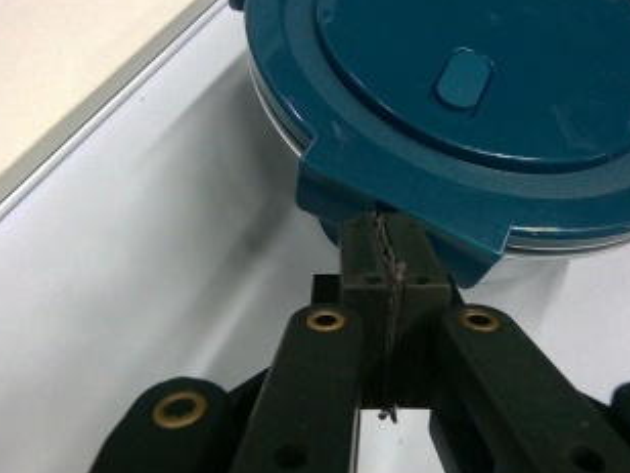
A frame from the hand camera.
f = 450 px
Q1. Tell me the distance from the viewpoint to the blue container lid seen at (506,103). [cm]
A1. 10.2 cm.

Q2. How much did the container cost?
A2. Can't tell from the photo.

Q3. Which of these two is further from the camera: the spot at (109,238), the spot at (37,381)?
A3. The spot at (109,238).

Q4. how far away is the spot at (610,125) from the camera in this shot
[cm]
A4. 10.1 cm.

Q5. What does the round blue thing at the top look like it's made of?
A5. It appears to be made of glossy plastic.

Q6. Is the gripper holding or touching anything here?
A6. It seems to be at the lid's side flap.

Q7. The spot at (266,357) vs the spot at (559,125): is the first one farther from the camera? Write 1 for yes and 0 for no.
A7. 1

